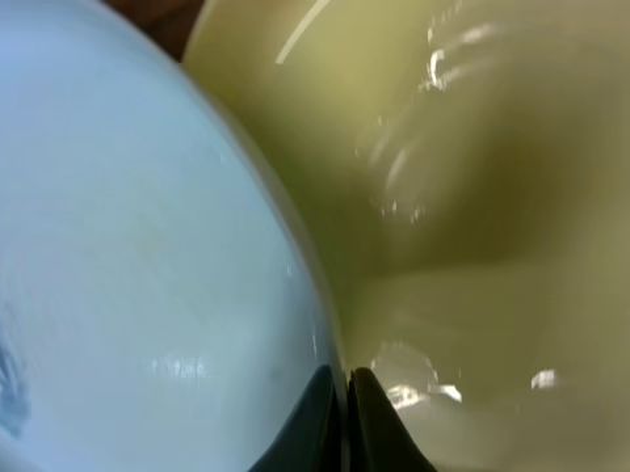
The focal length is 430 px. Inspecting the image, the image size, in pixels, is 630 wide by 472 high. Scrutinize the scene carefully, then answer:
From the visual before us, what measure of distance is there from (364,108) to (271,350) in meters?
0.072

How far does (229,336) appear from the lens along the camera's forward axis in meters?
0.123

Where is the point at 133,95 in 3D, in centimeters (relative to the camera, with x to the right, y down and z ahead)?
(-4.9, -3.8, 11.8)

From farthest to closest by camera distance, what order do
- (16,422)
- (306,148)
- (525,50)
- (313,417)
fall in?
(16,422), (306,148), (525,50), (313,417)

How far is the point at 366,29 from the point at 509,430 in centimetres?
12.2

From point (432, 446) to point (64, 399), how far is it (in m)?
0.122

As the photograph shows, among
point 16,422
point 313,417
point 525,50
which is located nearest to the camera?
point 313,417

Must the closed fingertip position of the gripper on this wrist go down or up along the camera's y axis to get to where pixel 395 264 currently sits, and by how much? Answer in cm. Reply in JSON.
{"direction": "up", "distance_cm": 2.6}

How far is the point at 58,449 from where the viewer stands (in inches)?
5.99

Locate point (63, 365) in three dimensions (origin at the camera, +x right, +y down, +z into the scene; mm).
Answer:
(-82, 42, 144)

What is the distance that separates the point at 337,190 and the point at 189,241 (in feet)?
0.144

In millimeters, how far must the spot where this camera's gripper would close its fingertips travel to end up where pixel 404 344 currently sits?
38

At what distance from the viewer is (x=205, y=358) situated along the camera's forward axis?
0.126 m

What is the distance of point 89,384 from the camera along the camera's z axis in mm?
142

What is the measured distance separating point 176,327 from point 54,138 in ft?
0.212

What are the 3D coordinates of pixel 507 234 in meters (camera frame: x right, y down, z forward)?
(0.052, -0.001, 0.112)

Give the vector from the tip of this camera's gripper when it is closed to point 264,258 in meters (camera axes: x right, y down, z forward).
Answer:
(-0.019, -0.028, 0.021)

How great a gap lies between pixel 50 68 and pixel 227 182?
61 mm

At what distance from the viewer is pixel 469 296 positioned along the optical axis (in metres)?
0.119

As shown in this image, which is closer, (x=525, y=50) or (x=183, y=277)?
(x=525, y=50)

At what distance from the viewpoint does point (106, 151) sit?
0.402 feet

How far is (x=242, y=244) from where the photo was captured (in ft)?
0.384

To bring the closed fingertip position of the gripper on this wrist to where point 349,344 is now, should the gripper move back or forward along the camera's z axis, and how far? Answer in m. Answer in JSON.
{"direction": "forward", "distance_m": 0.037}

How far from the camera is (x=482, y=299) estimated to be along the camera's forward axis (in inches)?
4.64

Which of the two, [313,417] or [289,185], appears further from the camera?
[289,185]

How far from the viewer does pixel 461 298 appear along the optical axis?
0.392ft
